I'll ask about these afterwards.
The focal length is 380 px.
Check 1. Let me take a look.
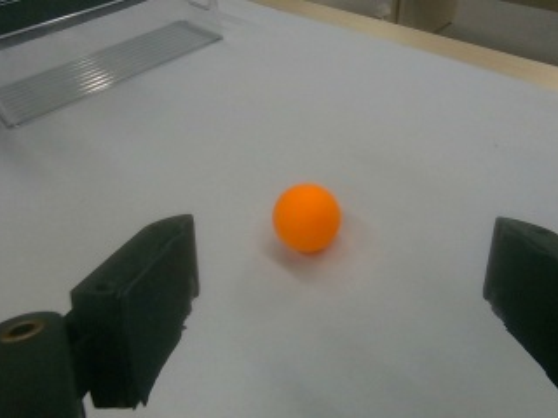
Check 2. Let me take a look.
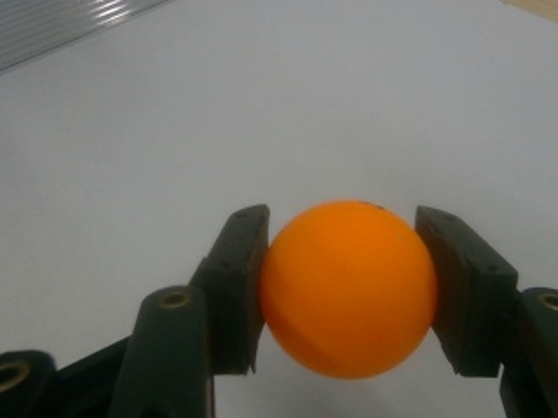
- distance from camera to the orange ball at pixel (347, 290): 7 cm
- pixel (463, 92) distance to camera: 23 cm
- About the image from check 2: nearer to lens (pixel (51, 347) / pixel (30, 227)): pixel (51, 347)
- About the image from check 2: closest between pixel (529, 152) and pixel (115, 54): pixel (529, 152)
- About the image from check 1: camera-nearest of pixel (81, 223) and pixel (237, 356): pixel (237, 356)
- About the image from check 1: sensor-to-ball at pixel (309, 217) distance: 21 cm
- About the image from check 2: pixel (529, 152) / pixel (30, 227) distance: 26 cm
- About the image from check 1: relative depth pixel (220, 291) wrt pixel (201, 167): -8 cm
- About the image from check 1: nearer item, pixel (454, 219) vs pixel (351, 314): pixel (351, 314)
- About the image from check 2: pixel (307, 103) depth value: 23 cm
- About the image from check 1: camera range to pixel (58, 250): 26 cm
